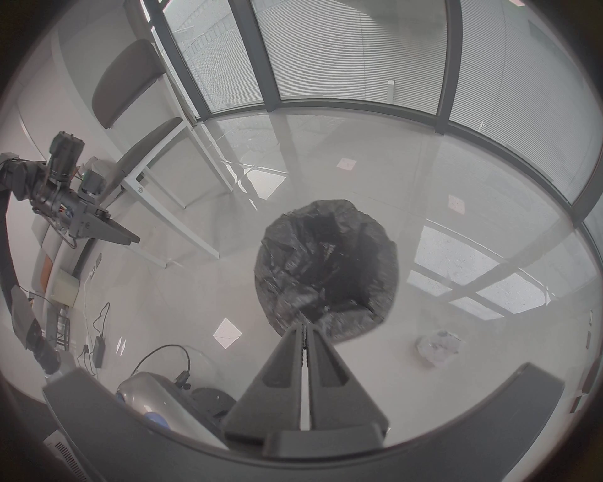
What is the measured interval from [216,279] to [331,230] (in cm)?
47.6

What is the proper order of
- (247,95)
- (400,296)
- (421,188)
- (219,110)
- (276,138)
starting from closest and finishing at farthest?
(400,296) → (421,188) → (276,138) → (247,95) → (219,110)

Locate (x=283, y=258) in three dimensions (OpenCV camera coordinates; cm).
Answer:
(-3.0, 2.8, 28.1)

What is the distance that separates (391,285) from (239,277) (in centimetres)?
47.2

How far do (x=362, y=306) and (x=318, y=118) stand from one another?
4.259 feet

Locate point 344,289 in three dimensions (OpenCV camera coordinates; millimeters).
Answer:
(84, 90, 298)

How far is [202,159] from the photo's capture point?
1.111 m

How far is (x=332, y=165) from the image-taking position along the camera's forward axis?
712mm

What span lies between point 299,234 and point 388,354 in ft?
1.255

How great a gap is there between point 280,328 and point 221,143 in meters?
1.522

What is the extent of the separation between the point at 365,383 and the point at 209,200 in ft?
3.277

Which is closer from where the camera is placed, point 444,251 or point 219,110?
point 444,251

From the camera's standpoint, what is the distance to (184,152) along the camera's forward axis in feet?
4.447

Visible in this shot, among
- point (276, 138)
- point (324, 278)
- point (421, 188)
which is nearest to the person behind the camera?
point (324, 278)

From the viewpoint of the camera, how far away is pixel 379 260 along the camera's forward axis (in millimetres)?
238

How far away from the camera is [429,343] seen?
0.312 m

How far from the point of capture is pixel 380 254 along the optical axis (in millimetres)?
237

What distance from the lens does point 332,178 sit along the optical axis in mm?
668

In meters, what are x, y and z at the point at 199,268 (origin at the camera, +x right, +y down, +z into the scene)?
(-0.406, 0.107, 0.588)

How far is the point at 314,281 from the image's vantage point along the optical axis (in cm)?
31.3

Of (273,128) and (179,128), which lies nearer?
(179,128)

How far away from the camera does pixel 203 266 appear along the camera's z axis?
0.589 metres

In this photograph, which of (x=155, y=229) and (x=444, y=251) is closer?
(x=444, y=251)
